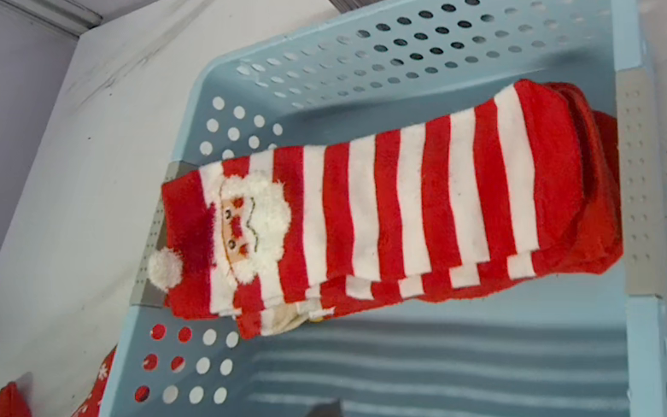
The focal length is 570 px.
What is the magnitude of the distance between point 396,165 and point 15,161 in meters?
0.61

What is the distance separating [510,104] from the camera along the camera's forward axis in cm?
27.4

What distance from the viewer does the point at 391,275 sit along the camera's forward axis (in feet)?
0.99

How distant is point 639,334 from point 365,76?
243 mm

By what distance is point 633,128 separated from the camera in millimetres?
190

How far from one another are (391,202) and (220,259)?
110 millimetres

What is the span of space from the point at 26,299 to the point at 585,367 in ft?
1.87

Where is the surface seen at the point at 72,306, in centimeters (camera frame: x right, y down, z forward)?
(-21.5, 7.2, 61.3)

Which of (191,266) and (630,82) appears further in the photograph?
(191,266)

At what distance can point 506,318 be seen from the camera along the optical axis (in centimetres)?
29.9

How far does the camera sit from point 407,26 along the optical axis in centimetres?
31.0

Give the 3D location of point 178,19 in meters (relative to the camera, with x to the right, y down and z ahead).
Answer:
(-0.157, -0.190, 0.659)

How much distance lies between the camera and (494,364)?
298mm

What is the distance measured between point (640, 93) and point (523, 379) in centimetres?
15.1

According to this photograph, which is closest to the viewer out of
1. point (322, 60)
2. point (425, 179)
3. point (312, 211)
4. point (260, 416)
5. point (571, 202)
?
point (571, 202)

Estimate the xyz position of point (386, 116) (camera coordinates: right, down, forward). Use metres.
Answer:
(0.036, -0.059, 0.397)

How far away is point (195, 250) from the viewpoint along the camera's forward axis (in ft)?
1.22

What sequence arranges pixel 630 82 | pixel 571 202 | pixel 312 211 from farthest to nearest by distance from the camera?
1. pixel 312 211
2. pixel 571 202
3. pixel 630 82

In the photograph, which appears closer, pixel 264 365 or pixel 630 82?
pixel 630 82

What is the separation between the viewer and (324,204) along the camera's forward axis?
0.33 m

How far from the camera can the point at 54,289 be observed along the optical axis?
647 millimetres

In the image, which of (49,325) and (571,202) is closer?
(571,202)

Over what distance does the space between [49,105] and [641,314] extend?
78.7cm
